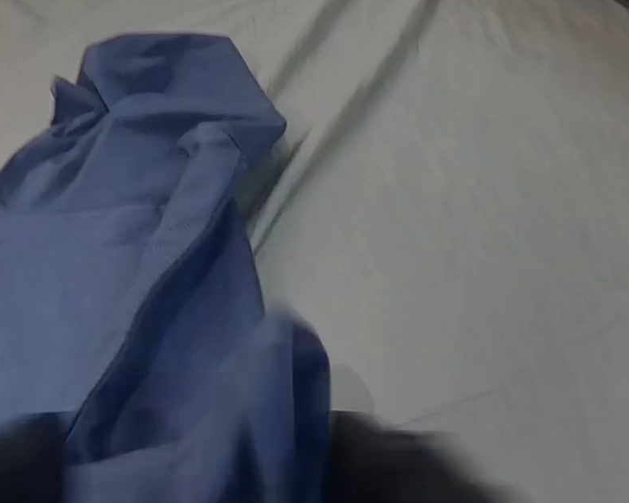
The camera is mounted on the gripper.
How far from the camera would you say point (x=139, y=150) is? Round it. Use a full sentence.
The range from the camera to point (x=139, y=150) is 24 centimetres.
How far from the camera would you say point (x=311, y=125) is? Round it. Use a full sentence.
The range from the camera to point (x=311, y=125) is 28 centimetres.
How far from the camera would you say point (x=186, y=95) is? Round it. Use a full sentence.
The range from the camera to point (x=186, y=95) is 27 centimetres.
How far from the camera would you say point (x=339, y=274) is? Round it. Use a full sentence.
The range from the camera to point (x=339, y=274) is 21 centimetres.
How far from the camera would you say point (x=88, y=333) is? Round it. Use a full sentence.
The range from the camera to point (x=88, y=333) is 18 centimetres.
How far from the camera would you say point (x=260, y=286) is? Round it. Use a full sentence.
The range from the camera to point (x=260, y=286) is 20 centimetres.
